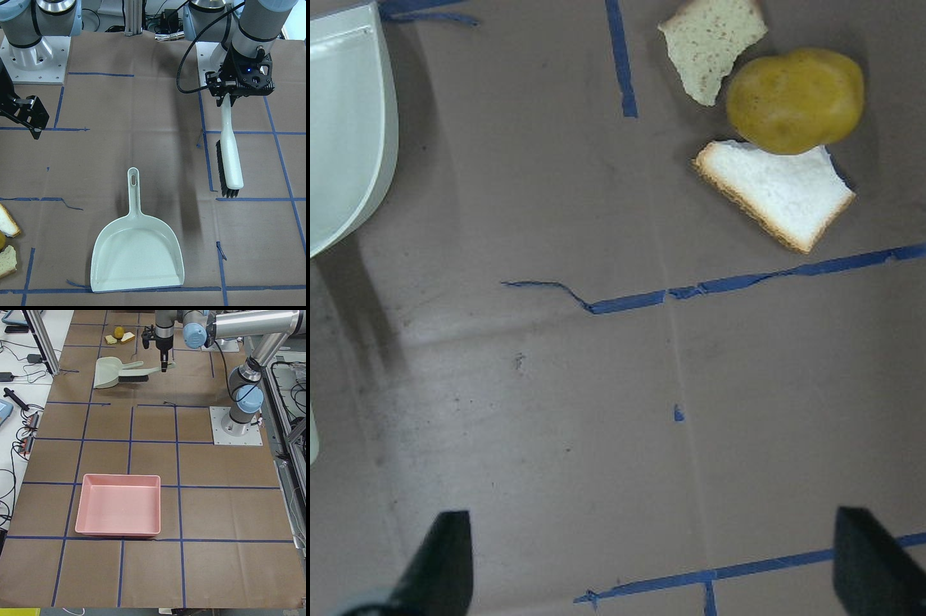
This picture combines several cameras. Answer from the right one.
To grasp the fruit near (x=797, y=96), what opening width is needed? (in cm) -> Best guess: 6.4 cm.
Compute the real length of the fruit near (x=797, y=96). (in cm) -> It measures roughly 9.1 cm.
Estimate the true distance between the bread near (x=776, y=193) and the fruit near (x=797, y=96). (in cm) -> I get 7.3 cm.
